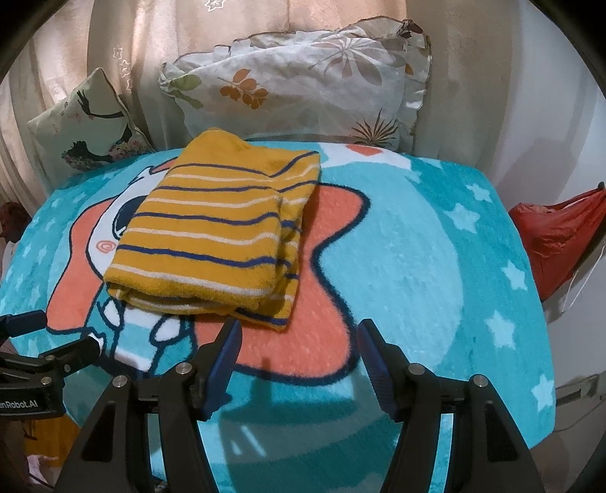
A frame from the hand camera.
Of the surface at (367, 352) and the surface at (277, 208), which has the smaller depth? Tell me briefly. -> The surface at (367, 352) is nearer.
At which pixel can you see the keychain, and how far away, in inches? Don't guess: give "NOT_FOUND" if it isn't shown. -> NOT_FOUND
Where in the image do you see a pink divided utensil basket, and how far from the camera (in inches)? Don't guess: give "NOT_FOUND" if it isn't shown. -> NOT_FOUND
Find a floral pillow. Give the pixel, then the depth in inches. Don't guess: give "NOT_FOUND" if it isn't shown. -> (303, 87), 11.4 in
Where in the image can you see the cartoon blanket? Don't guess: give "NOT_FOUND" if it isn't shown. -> (416, 247)
